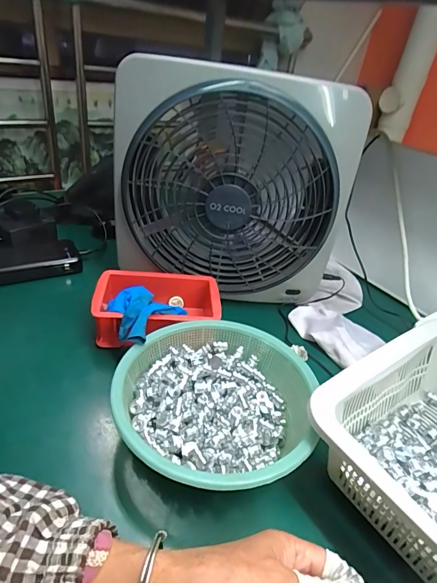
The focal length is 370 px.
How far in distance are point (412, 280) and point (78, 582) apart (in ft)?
1.83

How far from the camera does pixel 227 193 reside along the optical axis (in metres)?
0.46

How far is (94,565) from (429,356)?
0.37 metres

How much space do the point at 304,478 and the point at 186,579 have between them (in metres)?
0.17

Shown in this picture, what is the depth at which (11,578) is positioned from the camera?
210mm

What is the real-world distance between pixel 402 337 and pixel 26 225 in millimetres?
552

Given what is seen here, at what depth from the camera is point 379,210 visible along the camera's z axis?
655 mm

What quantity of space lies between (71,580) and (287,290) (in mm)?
422

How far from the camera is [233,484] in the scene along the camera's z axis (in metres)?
0.27

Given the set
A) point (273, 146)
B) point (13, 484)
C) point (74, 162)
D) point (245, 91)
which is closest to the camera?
point (13, 484)

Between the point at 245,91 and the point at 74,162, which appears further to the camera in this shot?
the point at 74,162

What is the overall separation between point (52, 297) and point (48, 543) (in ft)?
1.21

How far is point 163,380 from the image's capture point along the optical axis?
1.222ft

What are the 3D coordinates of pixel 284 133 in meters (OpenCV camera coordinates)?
(0.081, -0.194, 0.459)

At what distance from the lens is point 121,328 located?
1.379 feet

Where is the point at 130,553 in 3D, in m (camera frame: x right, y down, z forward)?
(-0.052, 0.155, 0.221)

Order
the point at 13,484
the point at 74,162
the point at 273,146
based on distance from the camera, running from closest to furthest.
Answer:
the point at 13,484, the point at 273,146, the point at 74,162

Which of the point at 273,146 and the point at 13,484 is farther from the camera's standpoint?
the point at 273,146

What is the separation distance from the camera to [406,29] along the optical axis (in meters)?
2.26

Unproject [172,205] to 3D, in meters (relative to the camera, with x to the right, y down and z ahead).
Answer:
(-0.058, -0.110, 0.476)

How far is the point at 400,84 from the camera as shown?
2.09 metres

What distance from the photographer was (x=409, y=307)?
1.920 ft

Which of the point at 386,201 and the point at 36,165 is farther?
the point at 36,165
